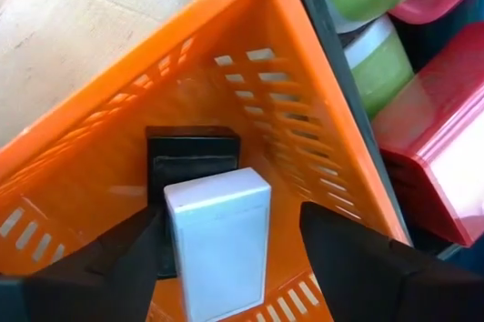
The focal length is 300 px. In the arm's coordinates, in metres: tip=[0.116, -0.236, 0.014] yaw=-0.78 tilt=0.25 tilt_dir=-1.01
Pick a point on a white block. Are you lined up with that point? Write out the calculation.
White block: pixel (219, 236)
Going straight down, the gripper lands at: (235, 212)
Gap right in the picture ≈ -0.009 m
Gap up in the picture ≈ -0.001 m
Picture right, in the arm's axes = (cos(yaw), sin(yaw)) = (cos(-0.78), sin(-0.78)) = (0.711, -0.703)
Picture up, in the arm's axes = (-sin(yaw), cos(yaw)) = (0.703, 0.711)
Move = gap right * picture right + gap up * picture up = -0.009 * (0.711, -0.703) + (-0.001) * (0.703, 0.711) = (-0.007, 0.006) m
Target = tip + move = (0.116, -0.236) + (-0.007, 0.006) = (0.109, -0.230) m
Length of the move = sqrt((-0.007)^2 + 0.006^2) = 0.009 m
Lined up (within 0.02 m)? 0.009 < 0.02, so yes
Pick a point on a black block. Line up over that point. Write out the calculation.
Black block: pixel (191, 158)
Going straight down, the gripper lands at: (235, 212)
Gap right in the picture ≈ -0.015 m
Gap up in the picture ≈ 0.020 m
Picture right, in the arm's axes = (cos(yaw), sin(yaw)) = (cos(-0.78), sin(-0.78)) = (0.711, -0.703)
Picture up, in the arm's axes = (-sin(yaw), cos(yaw)) = (0.703, 0.711)
Move = gap right * picture right + gap up * picture up = -0.015 * (0.711, -0.703) + 0.020 * (0.703, 0.711) = (0.003, 0.025) m
Target = tip + move = (0.116, -0.236) + (0.003, 0.025) = (0.119, -0.211) m
Length of the move = sqrt(0.003^2 + 0.025^2) = 0.025 m
Lined up before the move (within 0.02 m)? 0.025 >= 0.02, so no
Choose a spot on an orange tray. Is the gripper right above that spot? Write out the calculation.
Orange tray: pixel (96, 185)
Going straight down, the gripper lands at: (235, 212)
Gap right in the picture ≈ -0.052 m
Gap up in the picture ≈ 0.004 m
Picture right, in the arm's axes = (cos(yaw), sin(yaw)) = (cos(-0.78), sin(-0.78)) = (0.711, -0.703)
Picture up, in the arm's axes = (-sin(yaw), cos(yaw)) = (0.703, 0.711)
Move = gap right * picture right + gap up * picture up = -0.052 * (0.711, -0.703) + 0.004 * (0.703, 0.711) = (-0.034, 0.039) m
Target = tip + move = (0.116, -0.236) + (-0.034, 0.039) = (0.082, -0.197) m
Length of the move = sqrt((-0.034)^2 + 0.039^2) = 0.052 m
Lined up (within 0.02 m)? 0.052 >= 0.02, so no
